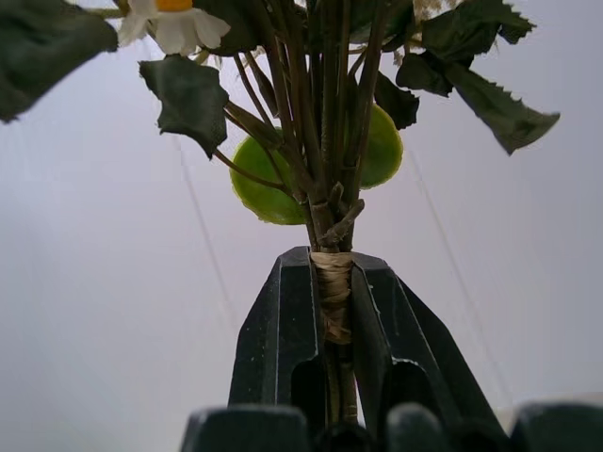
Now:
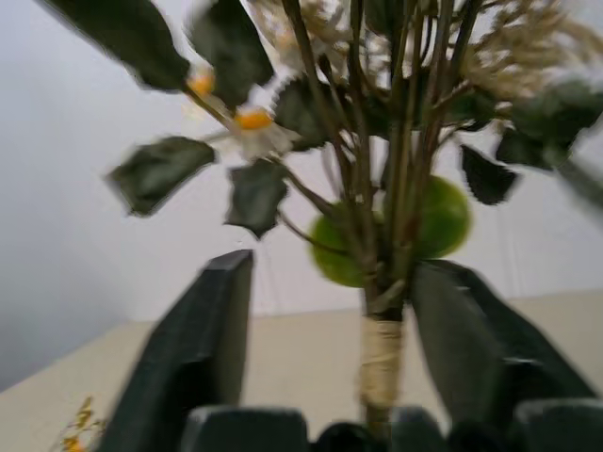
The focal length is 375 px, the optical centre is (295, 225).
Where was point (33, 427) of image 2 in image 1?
out of view
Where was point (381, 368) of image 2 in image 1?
moved
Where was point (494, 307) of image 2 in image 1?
on the gripper
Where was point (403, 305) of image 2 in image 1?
on the gripper
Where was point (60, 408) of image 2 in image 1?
out of view
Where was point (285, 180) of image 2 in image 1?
on the gripper
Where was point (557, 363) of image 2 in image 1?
on the gripper
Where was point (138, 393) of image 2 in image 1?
on the gripper
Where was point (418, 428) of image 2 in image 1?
on the gripper
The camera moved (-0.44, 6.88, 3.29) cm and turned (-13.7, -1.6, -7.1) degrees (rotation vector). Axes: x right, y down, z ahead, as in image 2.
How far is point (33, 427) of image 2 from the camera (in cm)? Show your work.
In image 1: out of view, so can't triangulate
Depth ≈ 52.7 cm
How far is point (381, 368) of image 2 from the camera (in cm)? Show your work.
In image 1: it moved, so can't triangulate
Depth ≈ 11.4 cm
